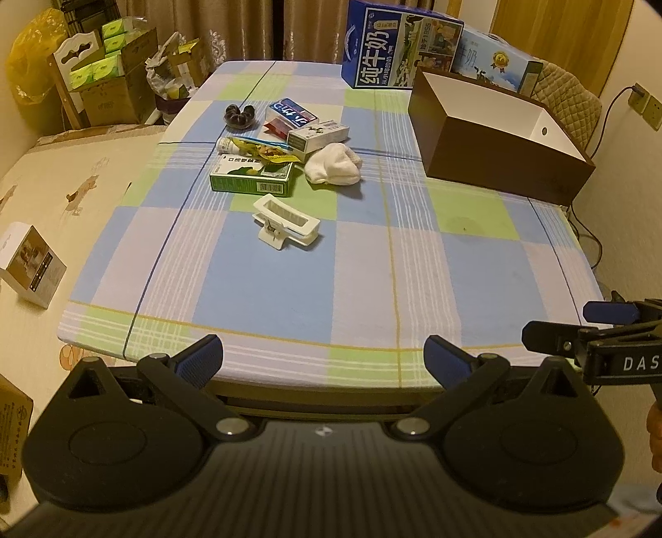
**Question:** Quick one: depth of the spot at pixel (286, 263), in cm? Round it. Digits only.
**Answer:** 36

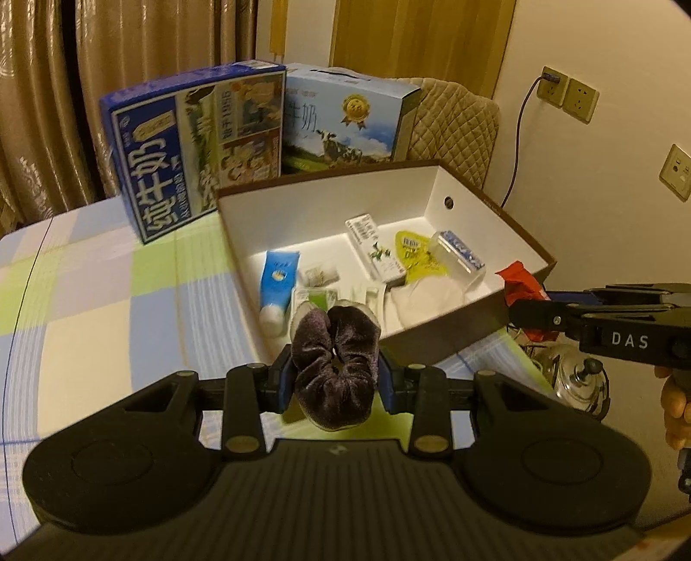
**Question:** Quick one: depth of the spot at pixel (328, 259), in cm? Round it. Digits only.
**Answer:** 45

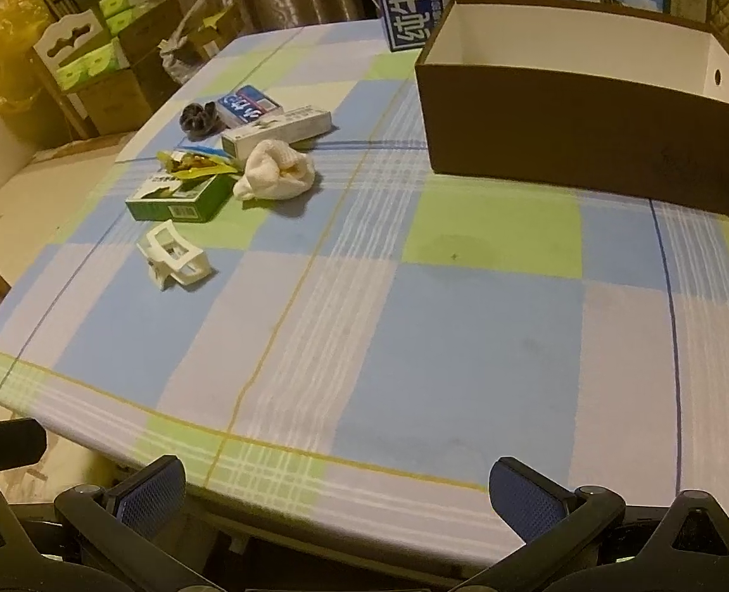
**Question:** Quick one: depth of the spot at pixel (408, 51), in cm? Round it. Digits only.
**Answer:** 67

